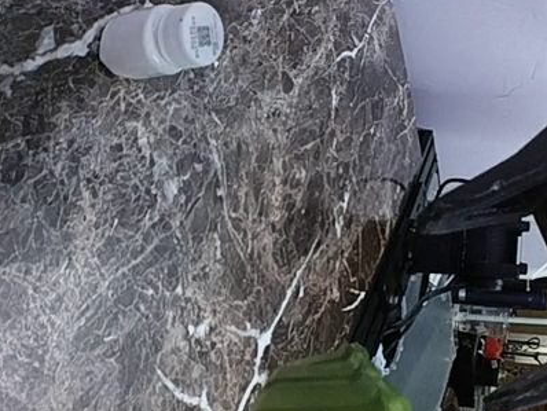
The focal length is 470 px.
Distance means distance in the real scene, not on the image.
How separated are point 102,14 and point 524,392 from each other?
21.5cm

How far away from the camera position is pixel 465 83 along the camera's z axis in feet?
2.042

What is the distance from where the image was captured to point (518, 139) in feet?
2.109

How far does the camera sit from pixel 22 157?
16.2 centimetres

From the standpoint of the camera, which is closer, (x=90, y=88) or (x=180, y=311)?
(x=90, y=88)

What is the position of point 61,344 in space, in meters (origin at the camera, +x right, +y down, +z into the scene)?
(-0.089, 0.057, 0.177)

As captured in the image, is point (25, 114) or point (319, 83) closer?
point (25, 114)

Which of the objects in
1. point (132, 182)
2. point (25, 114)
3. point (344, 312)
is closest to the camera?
point (25, 114)

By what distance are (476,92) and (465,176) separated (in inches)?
6.11

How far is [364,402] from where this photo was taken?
0.063m

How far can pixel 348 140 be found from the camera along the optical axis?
1.371 feet

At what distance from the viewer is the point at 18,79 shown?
0.515ft

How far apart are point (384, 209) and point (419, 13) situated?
0.285 m

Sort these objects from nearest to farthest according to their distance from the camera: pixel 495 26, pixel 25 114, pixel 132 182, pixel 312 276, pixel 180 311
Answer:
pixel 25 114 → pixel 132 182 → pixel 180 311 → pixel 312 276 → pixel 495 26

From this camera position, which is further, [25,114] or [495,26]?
[495,26]

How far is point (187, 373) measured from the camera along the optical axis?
24.4 cm

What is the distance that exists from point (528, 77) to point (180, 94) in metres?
0.539

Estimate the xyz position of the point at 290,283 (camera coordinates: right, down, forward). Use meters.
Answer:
(0.012, 0.056, 0.337)

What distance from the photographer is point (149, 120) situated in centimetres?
21.8

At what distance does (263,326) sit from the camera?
308 millimetres

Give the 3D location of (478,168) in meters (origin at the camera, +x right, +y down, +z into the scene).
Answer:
(0.328, -0.060, 0.705)

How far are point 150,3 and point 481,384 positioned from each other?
388.9 centimetres

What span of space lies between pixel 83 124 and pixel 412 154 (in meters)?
0.496
